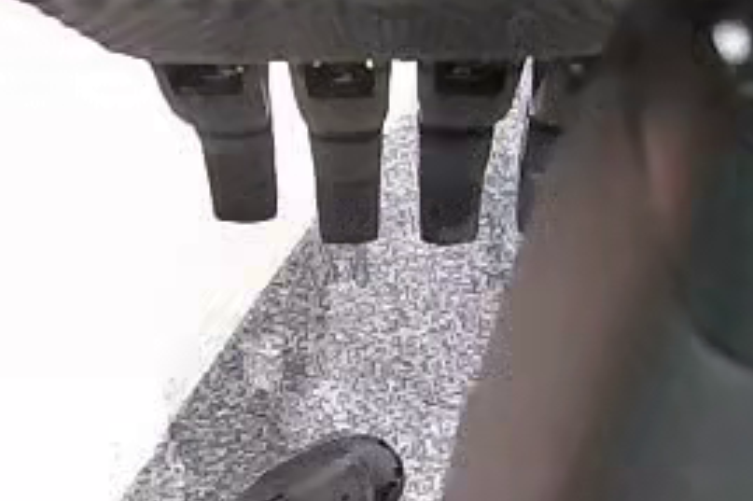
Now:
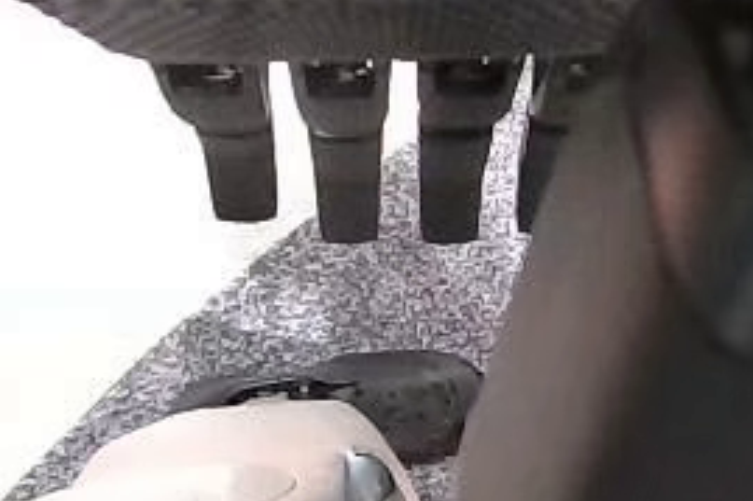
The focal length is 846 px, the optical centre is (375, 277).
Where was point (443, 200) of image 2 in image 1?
on the gripper
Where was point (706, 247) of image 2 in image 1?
on the gripper
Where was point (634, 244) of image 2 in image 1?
on the gripper
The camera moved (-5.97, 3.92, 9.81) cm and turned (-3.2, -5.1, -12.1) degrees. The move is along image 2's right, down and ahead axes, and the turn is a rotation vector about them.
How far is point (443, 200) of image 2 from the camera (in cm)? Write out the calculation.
Match in image 1: it moves with the camera, so can't triangulate
Estimated depth ≈ 19.8 cm
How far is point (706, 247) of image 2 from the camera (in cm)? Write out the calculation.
Match in image 1: it moves with the camera, so can't triangulate
Estimated depth ≈ 6.7 cm
